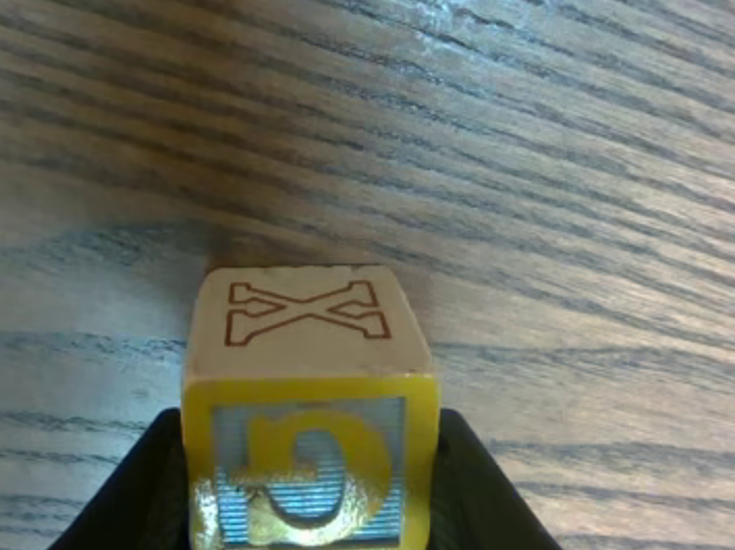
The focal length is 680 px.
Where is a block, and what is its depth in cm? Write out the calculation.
Position in the image: (308, 393)
Endpoints: (183, 421), (437, 421)
Apparent size = 437 − 183 = 254 px
Physical size ≈ 3.0 cm
Distance = focal length × physical size ÷ apparent size = 680 × 3.0 ÷ 254 = 8.0 cm
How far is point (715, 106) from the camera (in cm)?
10.1
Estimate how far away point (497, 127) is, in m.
0.101
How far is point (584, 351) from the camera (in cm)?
11.4
